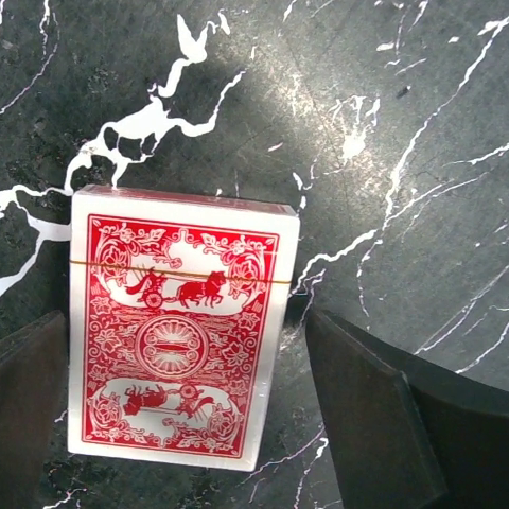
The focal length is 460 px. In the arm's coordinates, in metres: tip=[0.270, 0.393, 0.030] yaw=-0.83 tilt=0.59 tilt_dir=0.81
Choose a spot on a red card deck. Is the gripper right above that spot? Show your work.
Red card deck: pixel (182, 260)
Spot straight below the gripper: (189, 317)
Gap right in the picture ≈ -0.001 m
Gap up in the picture ≈ 0.023 m
Picture right, in the arm's axes = (cos(yaw), sin(yaw)) = (cos(-0.83), sin(-0.83)) = (0.675, -0.738)
Picture up, in the arm's axes = (-sin(yaw), cos(yaw)) = (0.738, 0.675)
Move = gap right * picture right + gap up * picture up = -0.001 * (0.675, -0.738) + 0.023 * (0.738, 0.675) = (0.016, 0.016) m
New position = tip + move = (0.270, 0.393) + (0.016, 0.016) = (0.286, 0.409) m
Distance to move = sqrt(0.016^2 + 0.016^2) = 0.023 m
Lined up (within 0.02 m)? 0.023 >= 0.02, so no
